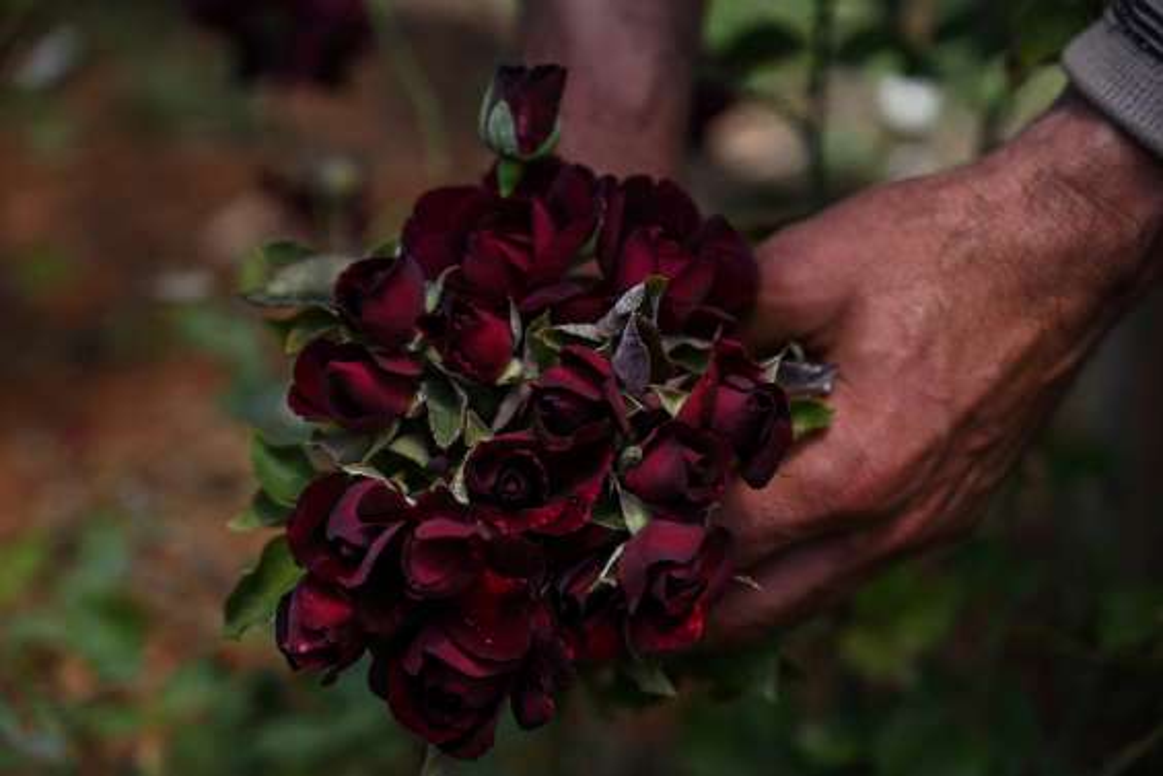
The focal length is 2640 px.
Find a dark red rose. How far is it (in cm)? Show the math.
Location: (507, 231)
Opposite edges: (406, 252), (597, 208)
Size in the image = sqrt((597 - 406)^2 + (252 - 208)^2) = 196 px
Real size ≈ 7.2 cm
Distance from the camera = focal length * real size / size in the image = 2640 * 7.2 / 196 = 97.0 cm
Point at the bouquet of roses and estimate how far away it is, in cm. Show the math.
Location: (511, 437)
Opposite edges: (388, 702), (635, 178)
Size in the image = sqrt((635 - 388)^2 + (702 - 178)^2) = 579 px
Real size ≈ 20.4 cm
Distance from the camera = focal length * real size / size in the image = 2640 * 20.4 / 579 = 93.0 cm
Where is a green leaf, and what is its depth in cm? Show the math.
Location: (301, 283)
Opposite edges: (250, 301), (353, 260)
Size in the image = sqrt((353 - 250)^2 + (301 - 260)^2) = 111 px
Real size ≈ 4.1 cm
Distance from the camera = focal length * real size / size in the image = 2640 * 4.1 / 111 = 97.5 cm
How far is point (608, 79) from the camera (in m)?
1.120
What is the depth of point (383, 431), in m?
0.947
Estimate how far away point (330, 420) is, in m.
0.953
